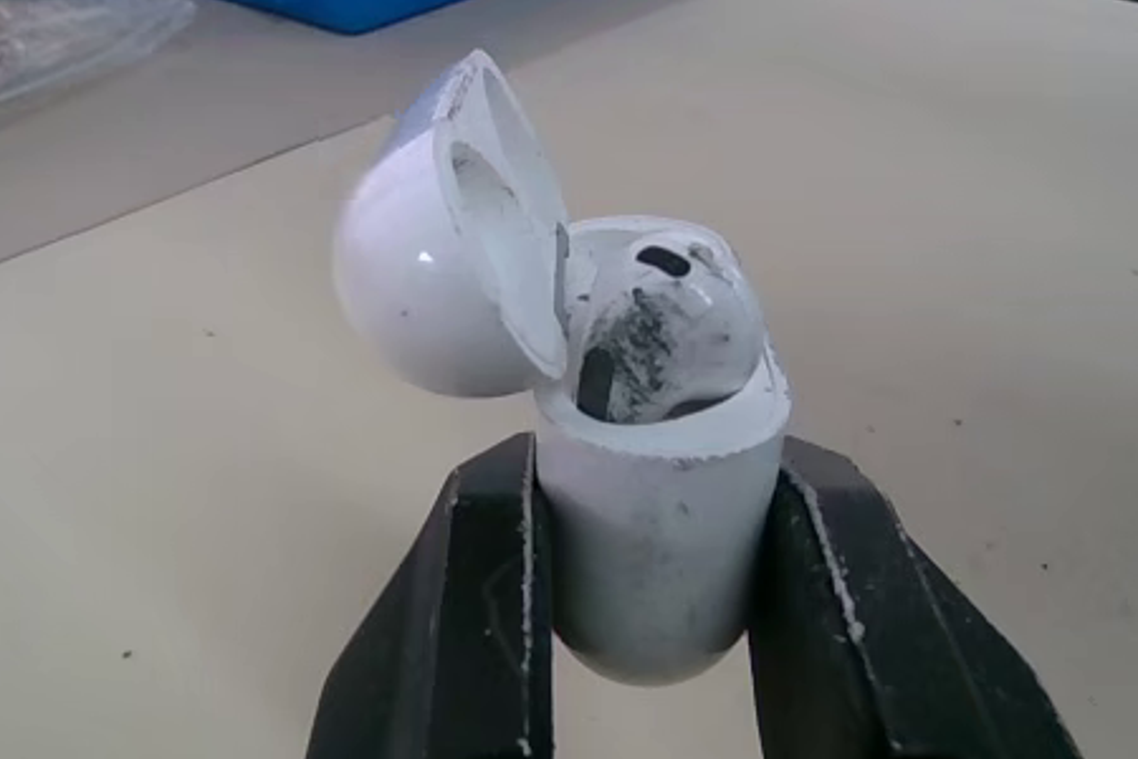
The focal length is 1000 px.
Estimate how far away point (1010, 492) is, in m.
0.211
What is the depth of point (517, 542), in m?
0.072
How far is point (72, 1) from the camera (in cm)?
37.8
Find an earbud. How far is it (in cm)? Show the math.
Pixel: (671, 320)
Endpoints: (670, 236), (670, 418)
Apparent span = 418 - 236 = 182 px
Real span ≈ 1.4 cm
Depth = focal length * real span / apparent span = 1000 * 1.4 / 182 = 7.7 cm
